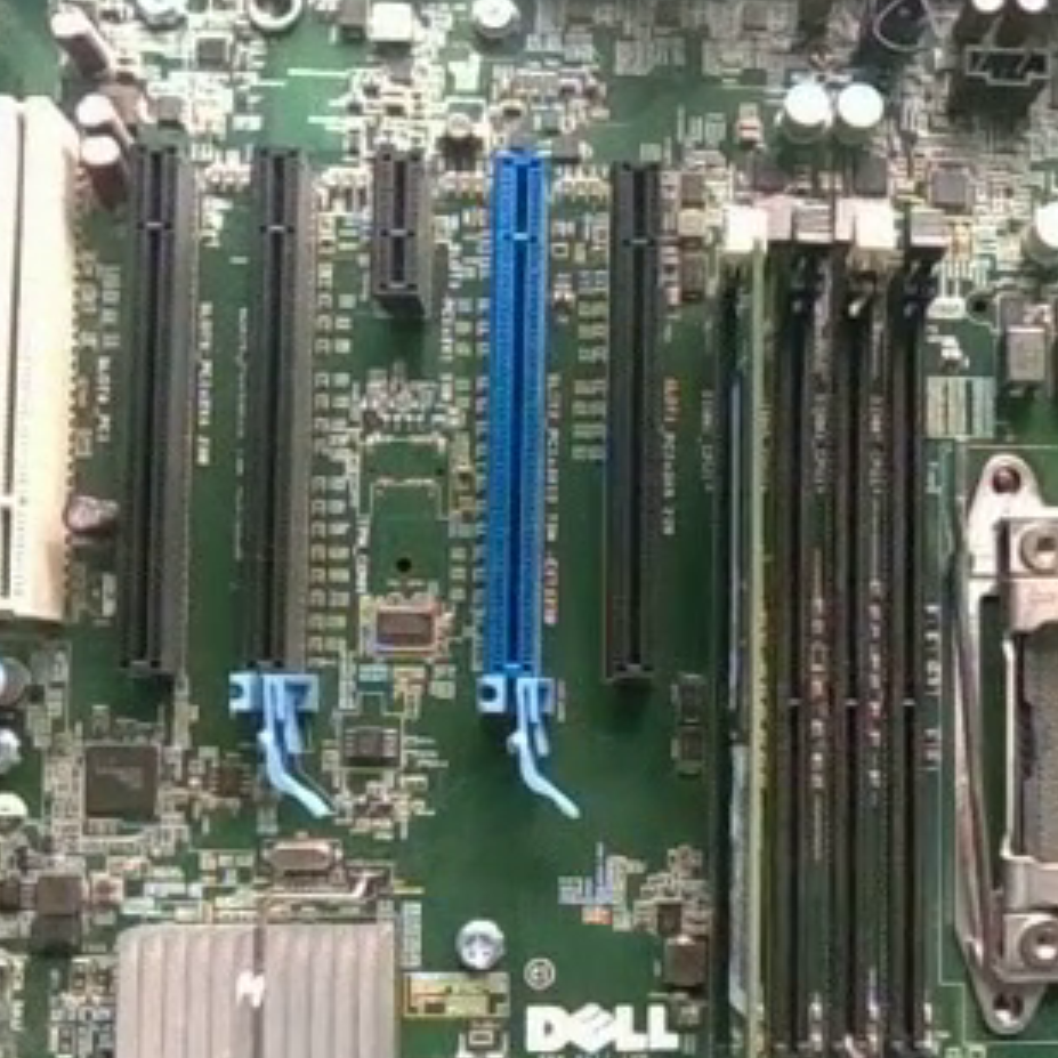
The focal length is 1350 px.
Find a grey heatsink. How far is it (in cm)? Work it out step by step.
Location: (255, 1028)
Edge pixels: (118, 1054), (395, 1054)
Size in pixels = 395 - 118 = 277 px
True size ≈ 4.5 cm
Depth = focal length * true size / size in pixels = 1350 * 4.5 / 277 = 21.9 cm
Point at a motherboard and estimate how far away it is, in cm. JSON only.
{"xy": [641, 546], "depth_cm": 24.0}
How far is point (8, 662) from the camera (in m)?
0.229
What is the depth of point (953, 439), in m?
0.249
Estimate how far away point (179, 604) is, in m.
0.234
